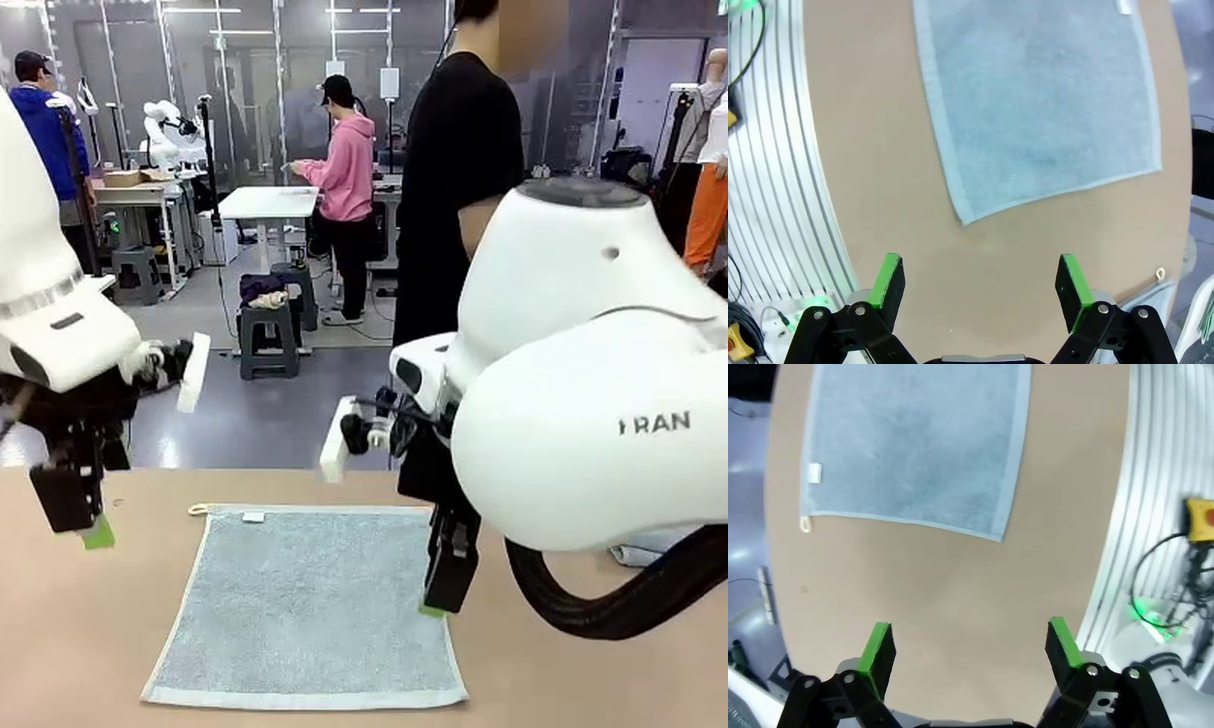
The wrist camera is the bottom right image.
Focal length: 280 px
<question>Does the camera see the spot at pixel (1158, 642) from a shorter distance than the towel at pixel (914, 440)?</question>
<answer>no</answer>
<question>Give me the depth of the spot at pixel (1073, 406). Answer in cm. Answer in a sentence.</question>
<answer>The camera depth at the spot at pixel (1073, 406) is 30.9 cm.</answer>
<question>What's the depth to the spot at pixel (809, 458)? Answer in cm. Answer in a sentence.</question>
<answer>The spot at pixel (809, 458) appears at a camera distance of 38.6 cm.</answer>
